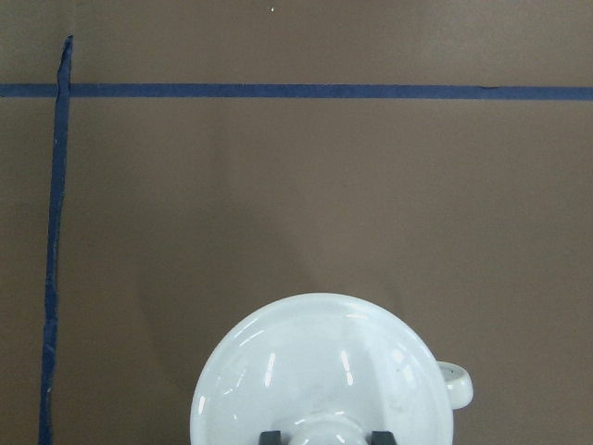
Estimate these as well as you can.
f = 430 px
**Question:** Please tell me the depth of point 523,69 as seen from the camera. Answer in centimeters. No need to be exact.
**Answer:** Approximately 30 cm

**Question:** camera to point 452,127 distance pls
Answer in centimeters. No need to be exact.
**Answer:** Approximately 30 cm

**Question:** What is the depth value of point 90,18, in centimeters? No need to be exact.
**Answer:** Approximately 31 cm

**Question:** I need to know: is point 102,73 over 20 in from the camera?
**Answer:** No

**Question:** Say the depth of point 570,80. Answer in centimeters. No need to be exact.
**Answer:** Approximately 30 cm

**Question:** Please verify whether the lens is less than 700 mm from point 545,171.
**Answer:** Yes

